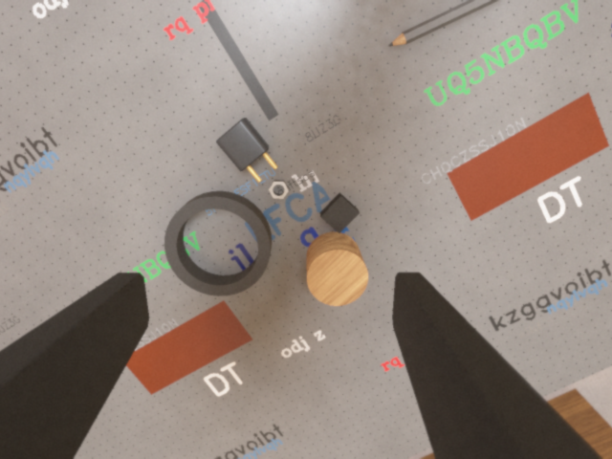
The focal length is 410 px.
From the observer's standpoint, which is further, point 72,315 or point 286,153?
point 286,153

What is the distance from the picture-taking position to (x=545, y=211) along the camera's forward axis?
0.402 meters

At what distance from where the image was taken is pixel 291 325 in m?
0.437

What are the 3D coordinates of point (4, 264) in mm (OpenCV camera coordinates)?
(-305, 35, 413)

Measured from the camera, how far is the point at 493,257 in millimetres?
416

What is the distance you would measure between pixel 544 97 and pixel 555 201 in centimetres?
9.8

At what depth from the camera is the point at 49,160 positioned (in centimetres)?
38.1

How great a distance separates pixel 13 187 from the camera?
1.276 ft

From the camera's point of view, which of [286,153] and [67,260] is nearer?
[286,153]

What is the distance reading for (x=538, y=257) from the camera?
0.417m

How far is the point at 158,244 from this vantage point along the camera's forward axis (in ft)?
1.338

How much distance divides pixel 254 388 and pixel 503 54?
41.1 centimetres

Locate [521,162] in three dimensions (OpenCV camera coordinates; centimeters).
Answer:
(19.9, -6.2, 38.7)

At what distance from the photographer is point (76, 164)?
383mm

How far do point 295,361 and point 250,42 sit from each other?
32.1 cm

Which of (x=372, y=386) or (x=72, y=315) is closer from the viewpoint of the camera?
(x=72, y=315)

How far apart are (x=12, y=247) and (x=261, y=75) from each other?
0.299 metres
